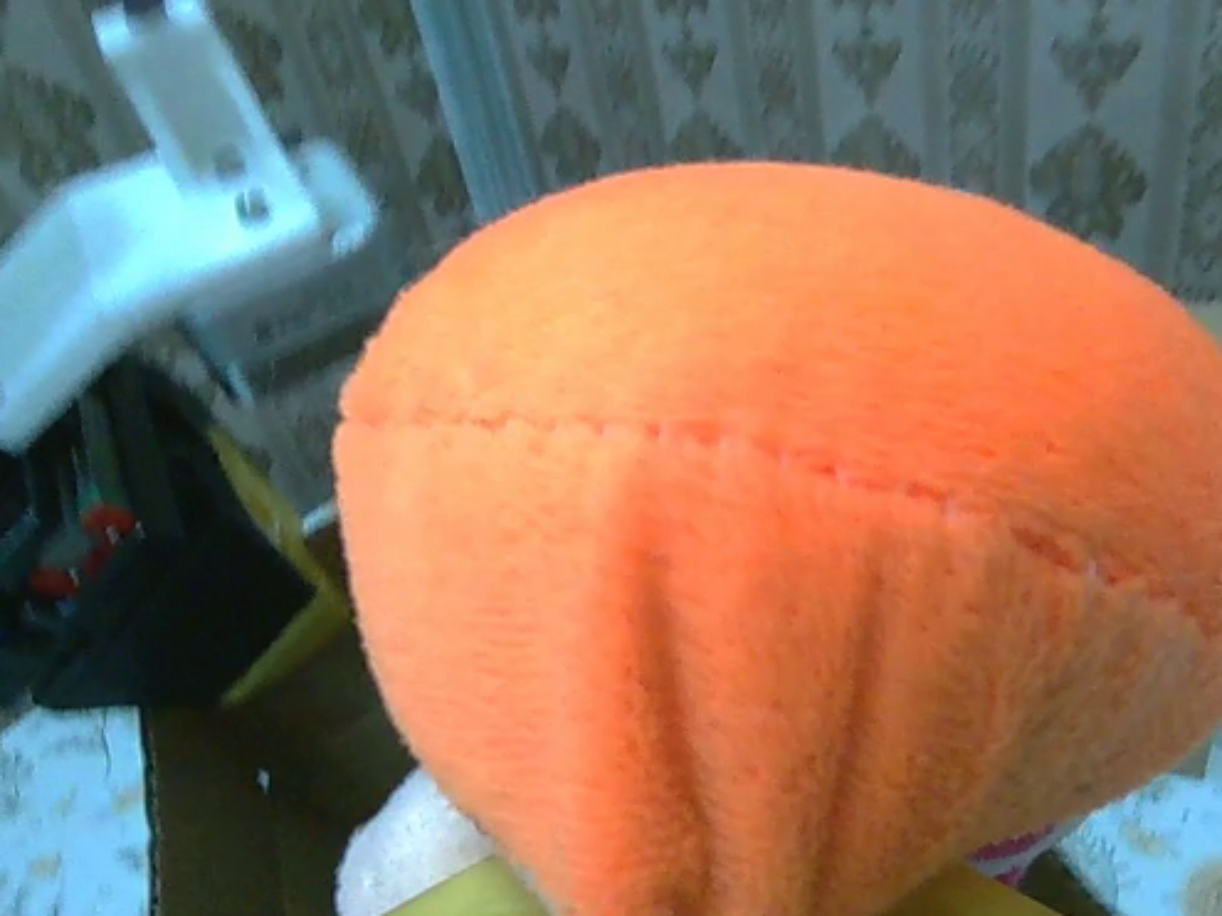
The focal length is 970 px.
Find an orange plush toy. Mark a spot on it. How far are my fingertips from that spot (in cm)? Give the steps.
Where the fingertips would meet: pixel (703, 855), depth ≈ 9.3 cm
Orange plush toy: pixel (818, 524), depth ≈ 5.4 cm
Forward = object depth − fingertip depth = 5.4 − 9.3 = -3.9 cm
Right of the fingertips ≈ 0.6 cm
Down from the fingertips ≈ -3.4 cm
Distance = √(forward² + right² + down²) = √((-3.9)² + 0.6² + (-3.4)²) = 5.2 cm
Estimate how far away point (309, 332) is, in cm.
18.1
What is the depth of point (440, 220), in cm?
84.2
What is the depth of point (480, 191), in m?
0.855
